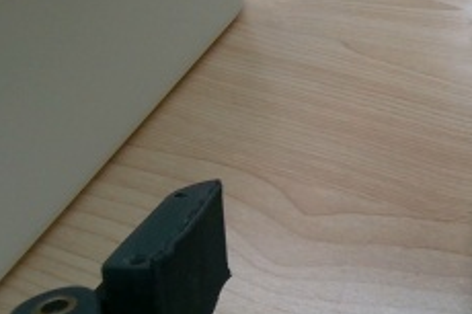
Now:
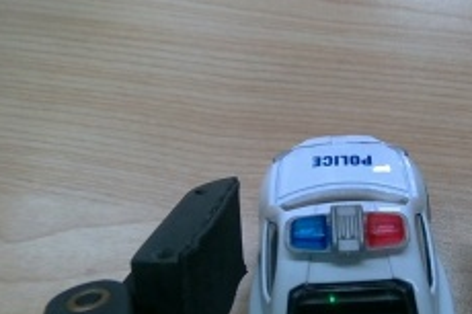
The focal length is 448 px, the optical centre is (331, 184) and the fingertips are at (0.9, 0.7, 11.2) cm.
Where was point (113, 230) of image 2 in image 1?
[377, 218]
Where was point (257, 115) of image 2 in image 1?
[471, 158]
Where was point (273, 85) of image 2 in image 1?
out of view
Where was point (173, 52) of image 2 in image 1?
[406, 105]
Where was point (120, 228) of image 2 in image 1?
[381, 218]
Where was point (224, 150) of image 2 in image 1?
[451, 179]
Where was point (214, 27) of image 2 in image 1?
[434, 92]
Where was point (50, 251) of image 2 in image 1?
[336, 224]
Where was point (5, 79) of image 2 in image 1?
[290, 106]
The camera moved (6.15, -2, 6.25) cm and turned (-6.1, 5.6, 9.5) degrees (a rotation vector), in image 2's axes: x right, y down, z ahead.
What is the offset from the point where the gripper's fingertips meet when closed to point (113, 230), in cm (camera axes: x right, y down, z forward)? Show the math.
Match in image 1: (377, 218)
Lens distortion: small
Without the rotation = (377, 218) rotated by (6.1, -5.6, -9.5) degrees = (334, 166)
Shift in x = 334 - 113 = 221 px
Pixels from centre = 334 - 331 = 3 px
Depth = (focal length × move right - pixels from centre × move ahead) / shift = (448 × 6.15 - 3 × 6.25) / 221 = (2755.2 - 18.75) / 221 = 2736.45 / 221 = 12.4 cm
Right of the camera = (x - centre x) × depth / focal length = (113 - 331) × 12.4 / 448 = -6.0 cm
Down from the camera = (y - centre y) × depth / focal length = (230 - 184) × 12.4 / 448 = 1.3 cm
From the fingertips = (right, down, depth) - fingertips = (-6.0, 1.3, 12.4) - (0.9, 0.7, 11.2) = (-6.9, 0.6, 1.2) cm
Would closing now pinch that exact spot? no
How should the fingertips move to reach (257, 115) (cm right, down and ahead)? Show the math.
Match in image 1: (471, 158)
Lens distortion: small
Without the rotation = (471, 158) rotated by (6.1, -5.6, -9.5) degrees = (416, 92)
Shift in x = 416 - 257 = 159 px
Pixels from centre = 416 - 331 = 85 px
Depth = (focal length × move right - pixels from centre × move ahead) / shift = (448 × 6.15 - 85 × 6.25) / 159 = (2755.2 - 531.25) / 159 = 2223.95 / 159 = 14.0 cm
Right of the camera = (x - centre x) × depth / focal length = (257 - 331) × 14.0 / 448 = -2.3 cm
Down from the camera = (y - centre y) × depth / focal length = (115 - 184) × 14.0 / 448 = -2.2 cm
From the fingertips = (right, down, depth) - fingertips = (-2.3, -2.2, 14.0) - (0.9, 0.7, 11.2) = (-3.2, -2.9, 2.8) cm
Would closing now pinch that exact spot? no
